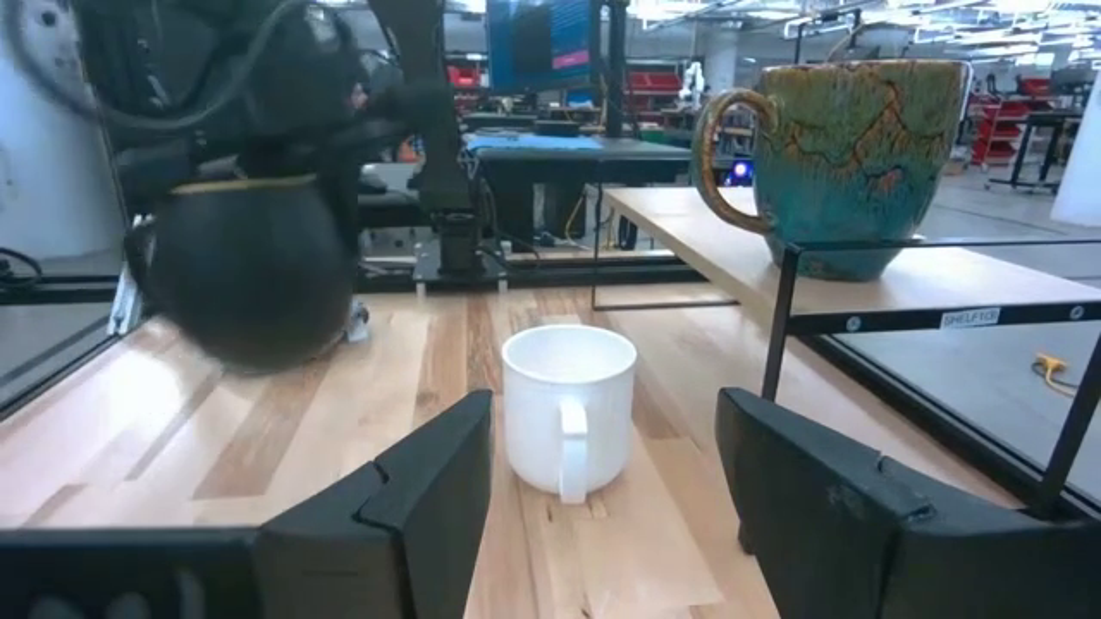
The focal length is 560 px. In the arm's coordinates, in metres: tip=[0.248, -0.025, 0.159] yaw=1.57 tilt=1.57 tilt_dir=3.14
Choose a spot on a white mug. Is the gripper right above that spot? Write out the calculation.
White mug: pixel (568, 360)
Where the gripper would land: below the picture
Gap right in the picture ≈ 0.008 m
Gap up in the picture ≈ 0.264 m
Picture right, in the arm's axes = (cos(yaw), sin(yaw)) = (cos(1.57), sin(1.57)) = (0.001, 1.000)
Picture up, in the arm's axes = (-sin(yaw), cos(yaw)) = (-1.000, 0.001)
Move = gap right × picture right + gap up × picture up = 0.008 × (0.001, 1.000) + 0.264 × (-1.000, 0.001) = (-0.264, 0.008) m
Target = tip + move = (0.248, -0.025) + (-0.264, 0.008) = (-0.016, -0.017) m
Distance to move = √((-0.264)² + 0.008²) = 0.264 m
Lined up (within 0.02 m)? 0.264 ≥ 0.02, so no
